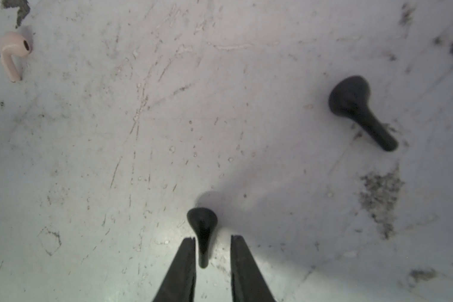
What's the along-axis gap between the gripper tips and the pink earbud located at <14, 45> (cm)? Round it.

About 9 centimeters, forward only.

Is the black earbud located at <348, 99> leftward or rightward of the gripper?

Pretty sure it's right.

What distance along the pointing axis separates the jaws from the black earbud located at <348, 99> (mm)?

Looks like 16 millimeters.

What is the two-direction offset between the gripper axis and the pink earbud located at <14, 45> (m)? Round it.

Move the gripper 0.14 meters left and 0.08 meters up.

